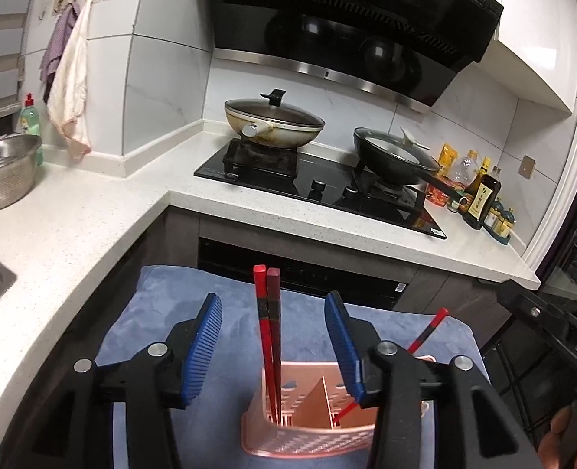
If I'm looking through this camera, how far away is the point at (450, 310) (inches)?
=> It's about 30.0 in away.
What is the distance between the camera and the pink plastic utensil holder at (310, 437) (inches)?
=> It's about 7.0 in away.
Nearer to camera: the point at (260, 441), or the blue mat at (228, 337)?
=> The point at (260, 441) sits closer.
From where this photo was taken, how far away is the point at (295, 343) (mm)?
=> About 389 mm.
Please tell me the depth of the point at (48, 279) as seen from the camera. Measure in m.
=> 0.270 m or so.
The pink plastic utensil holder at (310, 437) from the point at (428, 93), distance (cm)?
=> Approximately 110.3 cm.
